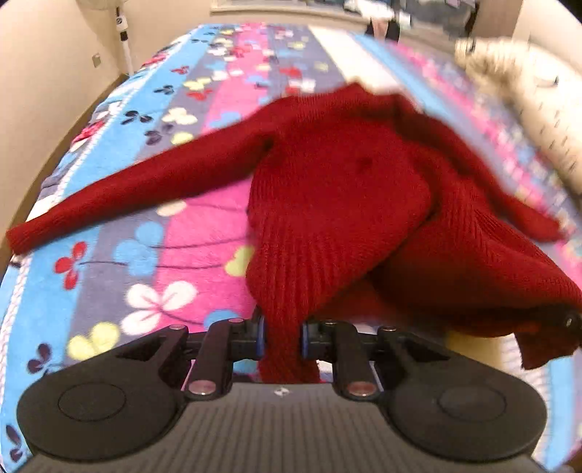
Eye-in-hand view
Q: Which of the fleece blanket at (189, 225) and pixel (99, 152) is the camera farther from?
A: Comparing the fleece blanket at (189, 225) with pixel (99, 152), the object at greater depth is pixel (99, 152).
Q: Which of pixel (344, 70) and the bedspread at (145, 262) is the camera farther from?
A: Comparing pixel (344, 70) with the bedspread at (145, 262), the object at greater depth is pixel (344, 70).
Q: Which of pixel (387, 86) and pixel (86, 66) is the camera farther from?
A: Comparing pixel (387, 86) with pixel (86, 66), the object at greater depth is pixel (86, 66).
